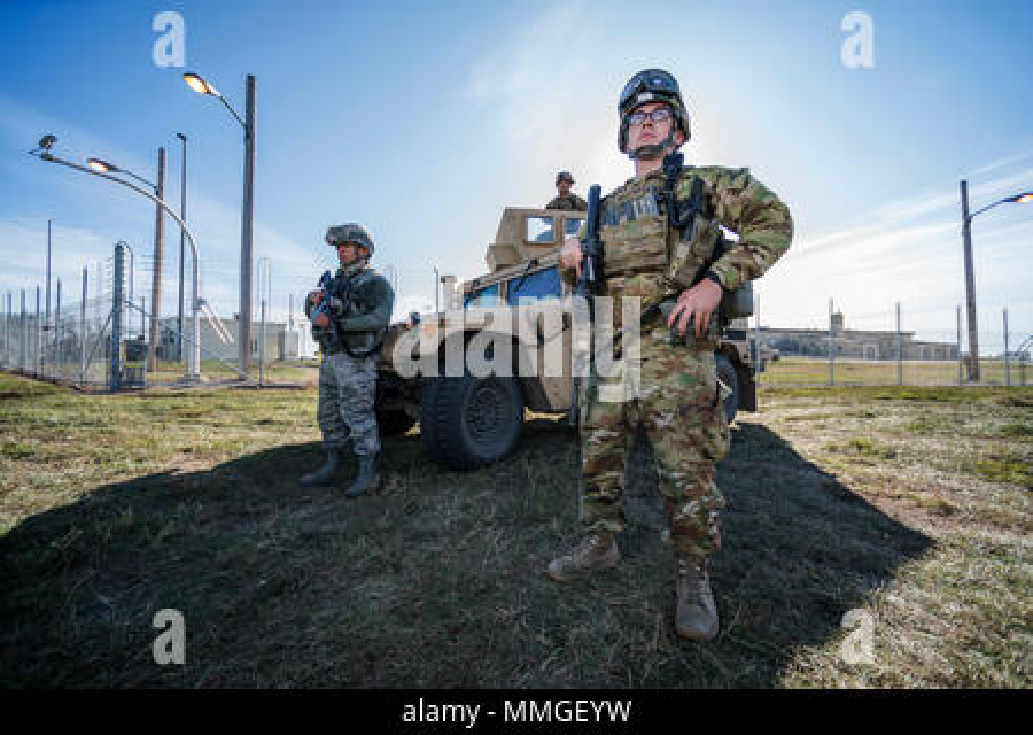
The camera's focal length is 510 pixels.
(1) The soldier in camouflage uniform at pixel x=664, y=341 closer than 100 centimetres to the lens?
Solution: No.
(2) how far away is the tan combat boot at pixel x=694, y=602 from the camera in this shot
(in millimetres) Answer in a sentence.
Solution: The tan combat boot at pixel x=694, y=602 sits 1519 millimetres from the camera.
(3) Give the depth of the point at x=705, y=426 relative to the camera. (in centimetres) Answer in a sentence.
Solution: In camera coordinates, the point at x=705, y=426 has a depth of 160.6 centimetres.
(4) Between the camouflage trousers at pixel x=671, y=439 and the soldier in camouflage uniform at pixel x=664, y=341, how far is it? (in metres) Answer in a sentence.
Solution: Measured point to point, the soldier in camouflage uniform at pixel x=664, y=341 and the camouflage trousers at pixel x=671, y=439 are 0.320 metres apart.
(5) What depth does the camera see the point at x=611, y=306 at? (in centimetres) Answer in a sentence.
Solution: The distance between the lens and the point at x=611, y=306 is 182.4 centimetres.
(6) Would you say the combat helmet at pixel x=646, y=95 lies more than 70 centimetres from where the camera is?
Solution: Yes.
